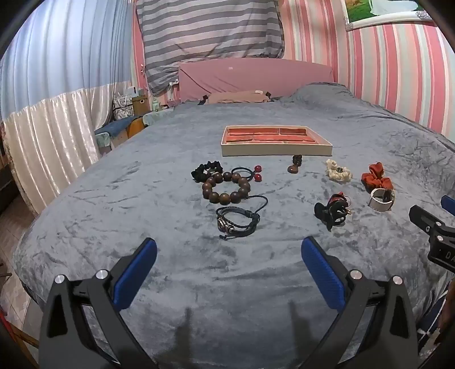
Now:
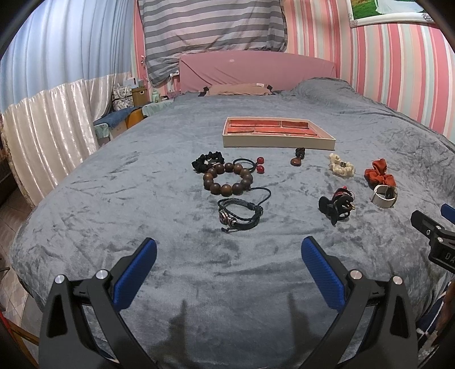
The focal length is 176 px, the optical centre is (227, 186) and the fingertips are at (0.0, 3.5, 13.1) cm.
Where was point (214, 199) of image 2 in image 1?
[213, 207]
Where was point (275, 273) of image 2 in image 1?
[271, 278]
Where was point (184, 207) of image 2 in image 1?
[184, 216]
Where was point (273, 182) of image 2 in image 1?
[270, 190]
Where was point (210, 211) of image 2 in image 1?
[209, 219]
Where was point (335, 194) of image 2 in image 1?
[330, 200]
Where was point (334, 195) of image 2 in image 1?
[329, 201]
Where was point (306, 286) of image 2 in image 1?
[302, 290]
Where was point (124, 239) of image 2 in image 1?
[127, 246]
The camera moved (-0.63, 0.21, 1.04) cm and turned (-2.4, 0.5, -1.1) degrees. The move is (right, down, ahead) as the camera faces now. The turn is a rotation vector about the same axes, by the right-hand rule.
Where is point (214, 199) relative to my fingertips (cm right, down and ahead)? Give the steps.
Same point in image 1: (213, 207)
Lens distortion: small
With the camera's turn undone = (213, 207) rotated by (2.4, -0.5, 1.1) degrees = (211, 199)
Disparity in x = 211 - 214 = -3 px, too small to triangulate
Estimated depth ≈ 29.8 cm
Right of the camera = (x - centre x) × depth / focal length = (214 - 227) × 29.8 / 176 = -2.2 cm
Down from the camera = (y - centre y) × depth / focal length = (199 - 186) × 29.8 / 176 = 2.2 cm
From the fingertips = (right, down, depth) - fingertips = (-2.2, 2.2, 29.8) - (0.0, 3.5, 13.1) = (-2.2, -1.3, 16.7) cm
Between the fingers? no
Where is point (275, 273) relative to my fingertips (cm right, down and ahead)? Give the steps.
Same point in image 1: (271, 278)
Lens distortion: too large to triangulate
Estimated depth ≈ 17.5 cm
Right of the camera ≈ 5.3 cm
Down from the camera ≈ 9.9 cm
From the fingertips = (right, down, depth) - fingertips = (5.3, 9.9, 17.5) - (0.0, 3.5, 13.1) = (5.3, 6.4, 4.4) cm
Between the fingers? no
